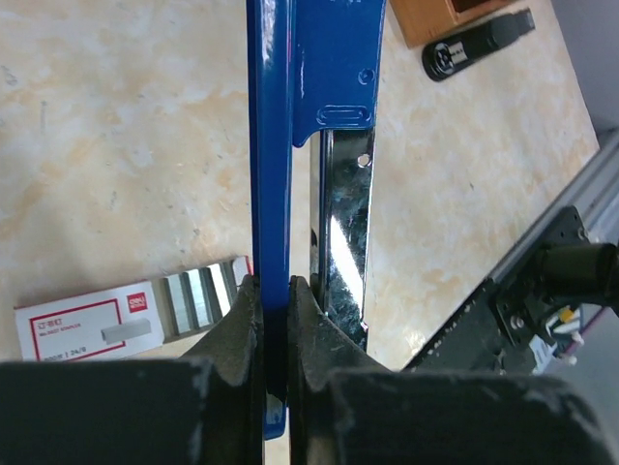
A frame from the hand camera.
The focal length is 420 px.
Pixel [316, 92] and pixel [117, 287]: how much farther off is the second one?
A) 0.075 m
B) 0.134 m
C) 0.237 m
B
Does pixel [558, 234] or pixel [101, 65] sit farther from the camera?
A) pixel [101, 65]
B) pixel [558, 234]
B
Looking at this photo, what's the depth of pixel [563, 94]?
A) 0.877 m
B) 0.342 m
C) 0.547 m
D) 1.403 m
C
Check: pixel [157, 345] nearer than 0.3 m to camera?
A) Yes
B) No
A
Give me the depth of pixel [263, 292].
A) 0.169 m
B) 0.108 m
B
